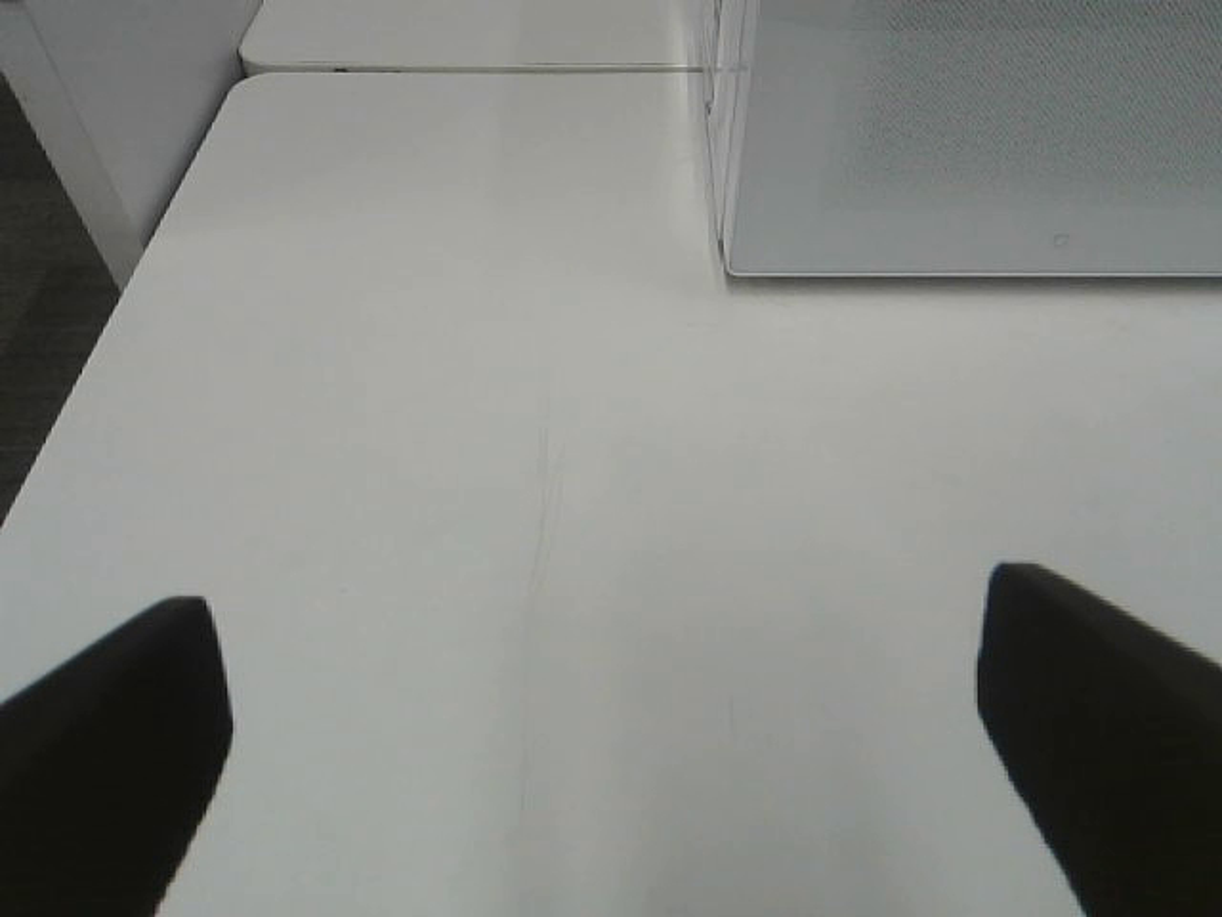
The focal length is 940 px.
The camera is 36.3 centimetres above the table.
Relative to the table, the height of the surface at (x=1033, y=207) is 5.7 centimetres.
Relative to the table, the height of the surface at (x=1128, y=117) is 11.0 centimetres.
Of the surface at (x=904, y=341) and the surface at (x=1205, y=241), the surface at (x=904, y=341) is lower.
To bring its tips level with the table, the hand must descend 25.1 centimetres.
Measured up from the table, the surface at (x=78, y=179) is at 4.3 centimetres.
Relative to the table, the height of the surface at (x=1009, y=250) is 2.8 centimetres.
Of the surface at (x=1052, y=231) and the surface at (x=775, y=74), the surface at (x=1052, y=231) is lower.
